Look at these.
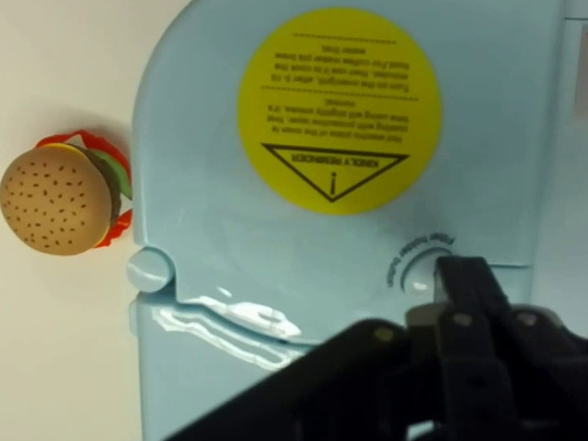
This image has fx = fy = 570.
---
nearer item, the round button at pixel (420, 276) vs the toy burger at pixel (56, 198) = the round button
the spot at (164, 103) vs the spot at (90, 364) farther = the spot at (90, 364)
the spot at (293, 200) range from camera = 7.4 inches
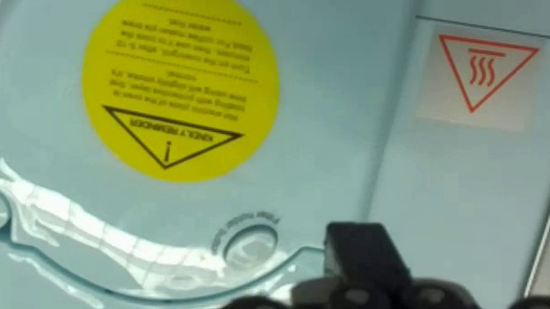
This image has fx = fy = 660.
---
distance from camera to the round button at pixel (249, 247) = 9.0 inches
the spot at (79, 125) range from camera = 8.6 inches
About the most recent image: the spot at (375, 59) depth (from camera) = 8.3 inches
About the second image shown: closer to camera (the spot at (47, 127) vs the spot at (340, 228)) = the spot at (340, 228)
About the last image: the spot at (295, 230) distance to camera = 9.0 inches
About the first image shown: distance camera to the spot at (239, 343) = 8.1 inches
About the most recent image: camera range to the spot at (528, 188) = 8.9 inches
